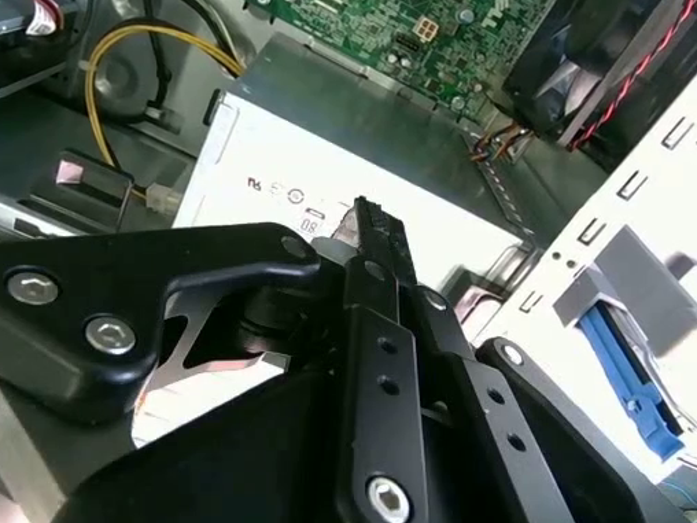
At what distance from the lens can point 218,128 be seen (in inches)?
8.04

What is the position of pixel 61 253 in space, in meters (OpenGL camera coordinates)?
(-0.044, 0.001, -0.081)

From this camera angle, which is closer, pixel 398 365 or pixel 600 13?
pixel 398 365

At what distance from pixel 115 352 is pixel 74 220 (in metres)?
0.177

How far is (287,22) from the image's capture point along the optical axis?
317 mm

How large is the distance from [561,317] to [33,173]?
1.148 feet

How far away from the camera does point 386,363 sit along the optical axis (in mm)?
88

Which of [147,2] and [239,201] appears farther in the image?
[147,2]

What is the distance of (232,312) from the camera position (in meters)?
0.109

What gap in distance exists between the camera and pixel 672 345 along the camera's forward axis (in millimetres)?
273

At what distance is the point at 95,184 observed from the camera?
22.1 cm

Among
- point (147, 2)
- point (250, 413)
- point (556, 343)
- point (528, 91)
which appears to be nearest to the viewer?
point (250, 413)

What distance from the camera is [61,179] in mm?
218

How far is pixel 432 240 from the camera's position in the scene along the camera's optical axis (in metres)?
0.228

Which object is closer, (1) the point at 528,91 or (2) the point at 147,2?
(1) the point at 528,91

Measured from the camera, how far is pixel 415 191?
0.217 meters

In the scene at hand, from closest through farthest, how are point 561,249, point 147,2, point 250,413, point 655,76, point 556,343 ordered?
point 250,413 → point 655,76 → point 561,249 → point 147,2 → point 556,343

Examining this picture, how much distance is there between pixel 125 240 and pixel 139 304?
1.7 centimetres

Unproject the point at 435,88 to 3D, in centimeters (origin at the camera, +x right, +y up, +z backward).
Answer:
(5.3, 10.5, -33.3)

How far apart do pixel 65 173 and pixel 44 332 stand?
17.4cm

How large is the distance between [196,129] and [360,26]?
4.94 inches

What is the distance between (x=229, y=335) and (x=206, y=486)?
1.99 inches

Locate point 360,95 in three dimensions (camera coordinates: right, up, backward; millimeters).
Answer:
(6, 92, -303)
